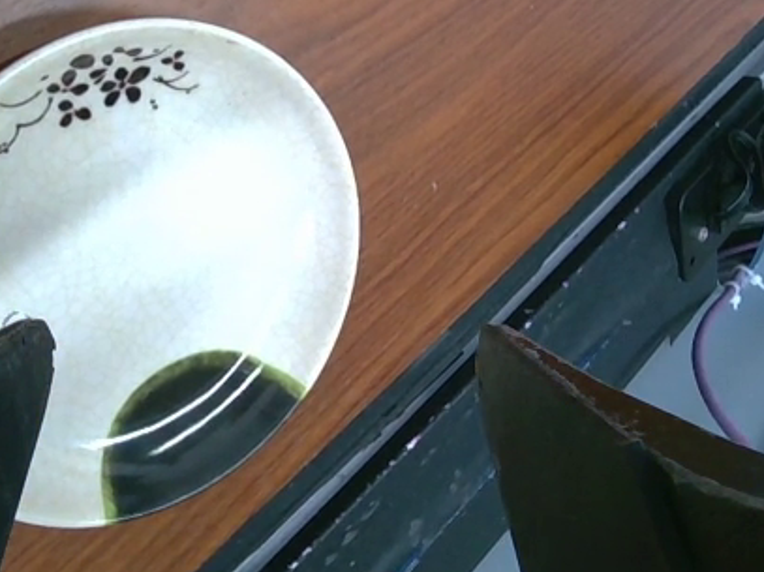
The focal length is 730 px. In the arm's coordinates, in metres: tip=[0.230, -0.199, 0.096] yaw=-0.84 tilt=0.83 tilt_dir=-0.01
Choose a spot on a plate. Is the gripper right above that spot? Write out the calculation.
Plate: at (143, 190)
Spot straight below the gripper: (110, 245)
Error right in the image ≈ 0.012 m
Error up in the image ≈ 0.015 m
Image right, in the arm's axes = (cos(yaw), sin(yaw)) = (cos(-0.84), sin(-0.84)) = (0.667, -0.745)
Image up, in the arm's axes = (-sin(yaw), cos(yaw)) = (0.745, 0.667)
Move = error right · image right + error up · image up = 0.012 · (0.667, -0.745) + 0.015 · (0.745, 0.667) = (0.019, 0.001) m
Target = tip + move = (0.230, -0.199) + (0.019, 0.001) = (0.249, -0.198) m
Distance to move = √(0.019² + 0.001²) = 0.019 m
Lined up (within 0.02 m)? 0.019 < 0.02, so yes
